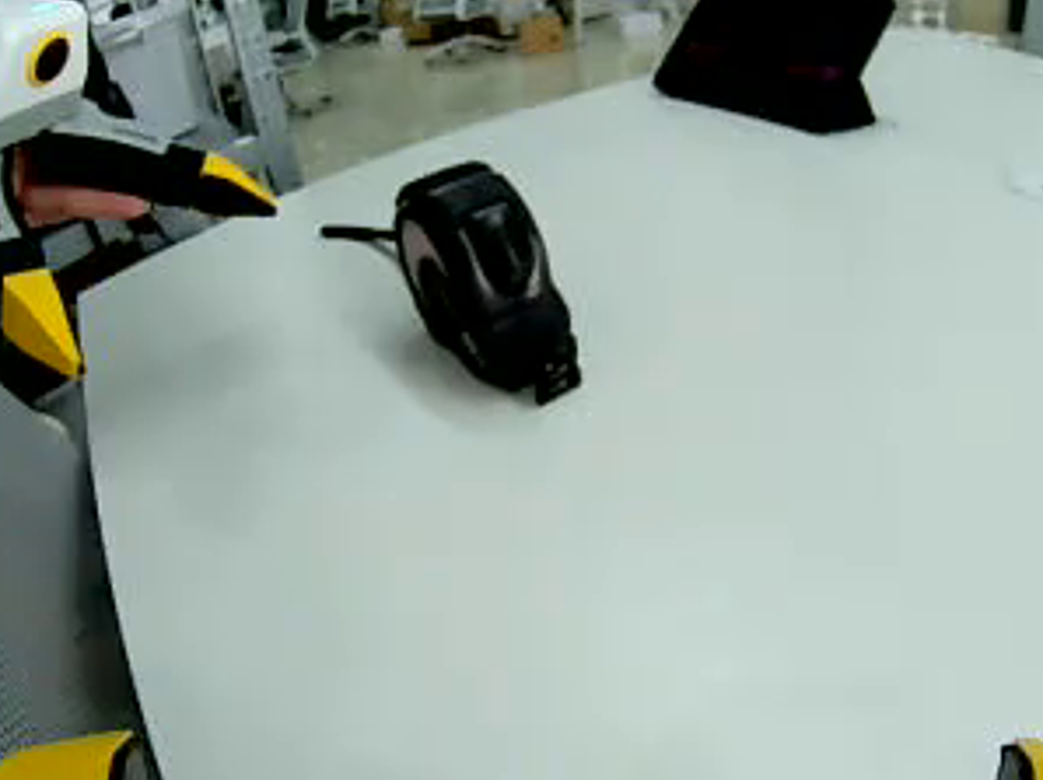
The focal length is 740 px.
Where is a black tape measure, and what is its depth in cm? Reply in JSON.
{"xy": [467, 236], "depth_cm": 29.6}
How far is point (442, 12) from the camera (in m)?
4.78
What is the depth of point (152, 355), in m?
0.39
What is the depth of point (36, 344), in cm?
22.6
